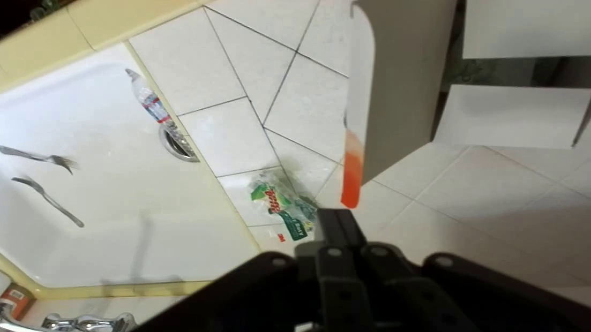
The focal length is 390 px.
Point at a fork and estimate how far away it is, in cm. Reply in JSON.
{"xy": [60, 161], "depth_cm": 92.2}
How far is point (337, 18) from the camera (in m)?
0.382
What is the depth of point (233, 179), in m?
0.575
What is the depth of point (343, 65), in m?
0.413
